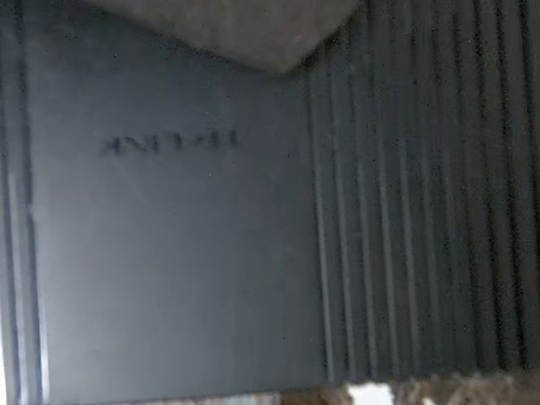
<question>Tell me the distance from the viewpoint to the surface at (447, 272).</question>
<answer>Roughly 75 mm from the viewpoint.</answer>
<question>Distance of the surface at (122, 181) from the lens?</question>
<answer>Around 76 mm.</answer>
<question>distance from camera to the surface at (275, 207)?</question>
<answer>Around 76 mm.</answer>
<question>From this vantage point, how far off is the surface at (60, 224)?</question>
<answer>Roughly 75 mm from the viewpoint.</answer>
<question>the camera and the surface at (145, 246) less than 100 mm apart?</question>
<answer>yep</answer>
